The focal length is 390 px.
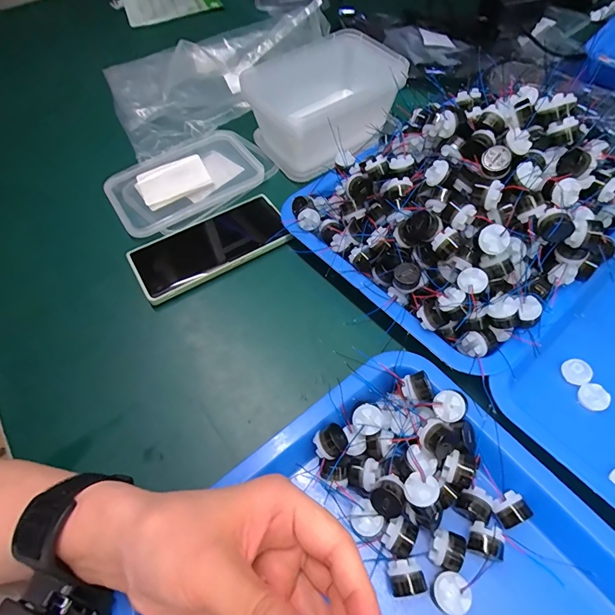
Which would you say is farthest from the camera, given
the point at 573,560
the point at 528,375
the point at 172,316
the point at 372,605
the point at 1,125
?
the point at 1,125

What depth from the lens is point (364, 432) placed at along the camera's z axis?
27.6cm

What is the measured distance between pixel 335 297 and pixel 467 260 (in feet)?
0.38

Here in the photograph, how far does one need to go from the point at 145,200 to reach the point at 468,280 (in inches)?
13.71

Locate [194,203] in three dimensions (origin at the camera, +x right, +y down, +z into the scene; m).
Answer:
(-0.127, -0.117, 0.435)

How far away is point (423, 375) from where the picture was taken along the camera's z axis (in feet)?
0.93

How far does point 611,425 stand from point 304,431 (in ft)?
0.77

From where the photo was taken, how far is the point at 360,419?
0.898ft

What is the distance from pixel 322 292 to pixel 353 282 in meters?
0.04

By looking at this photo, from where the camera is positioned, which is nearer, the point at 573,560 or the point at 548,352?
the point at 573,560

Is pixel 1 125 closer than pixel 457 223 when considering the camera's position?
No

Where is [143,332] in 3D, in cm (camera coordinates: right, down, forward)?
(-15.4, 2.3, 36.2)

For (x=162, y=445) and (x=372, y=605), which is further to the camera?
(x=162, y=445)

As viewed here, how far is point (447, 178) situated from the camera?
31.2 cm

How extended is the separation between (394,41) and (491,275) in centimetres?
50.7

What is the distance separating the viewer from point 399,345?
12.63 inches

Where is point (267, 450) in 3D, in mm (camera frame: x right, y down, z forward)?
(-28, 100, 270)

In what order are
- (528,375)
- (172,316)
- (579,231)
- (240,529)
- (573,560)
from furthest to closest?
(172,316) > (528,375) > (579,231) > (573,560) > (240,529)

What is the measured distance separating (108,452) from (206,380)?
0.09m

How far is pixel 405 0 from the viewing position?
782mm

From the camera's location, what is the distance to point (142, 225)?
1.347 ft

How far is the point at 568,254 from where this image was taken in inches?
11.97

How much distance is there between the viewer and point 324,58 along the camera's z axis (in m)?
0.49
